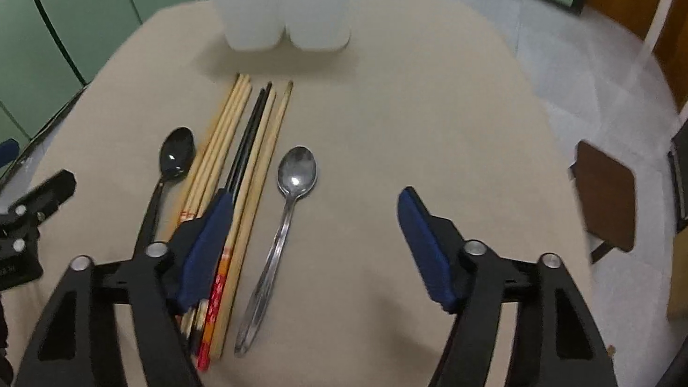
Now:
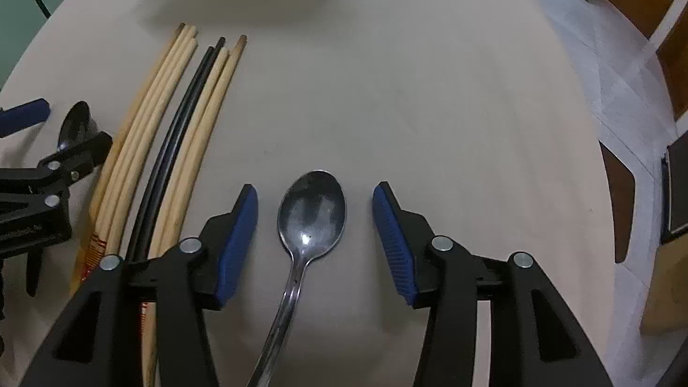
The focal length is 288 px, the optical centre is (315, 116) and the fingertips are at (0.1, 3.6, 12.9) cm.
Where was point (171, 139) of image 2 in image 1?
[242, 152]
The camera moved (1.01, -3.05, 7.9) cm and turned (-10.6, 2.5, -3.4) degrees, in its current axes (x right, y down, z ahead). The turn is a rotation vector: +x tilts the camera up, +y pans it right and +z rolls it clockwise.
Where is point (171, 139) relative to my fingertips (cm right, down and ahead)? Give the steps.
Match in image 1: (242, 152)
Lens distortion: too large to triangulate
Depth ~ 13.7 cm
Right of the camera ~ -7.5 cm
Down from the camera ~ 1.2 cm
Offset = (right, down, depth) - fingertips = (-7.5, 1.2, 13.7) - (0.1, 3.6, 12.9) = (-7.6, -2.4, 0.8) cm
Between the fingers? no
